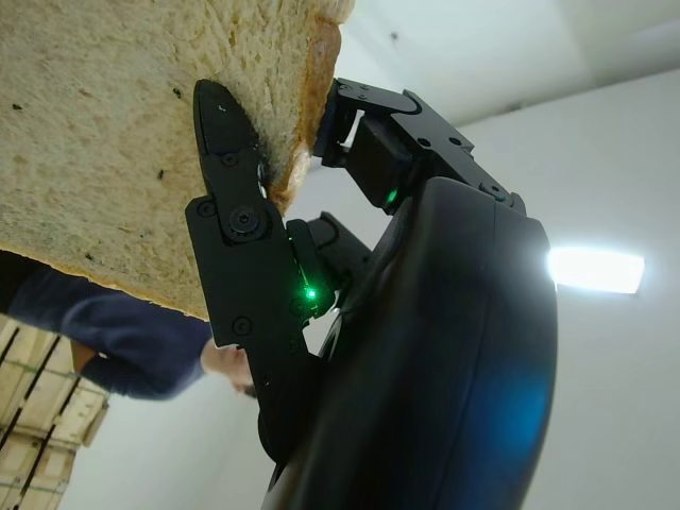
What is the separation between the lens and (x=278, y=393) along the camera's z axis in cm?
7.0

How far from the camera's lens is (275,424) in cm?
6.8
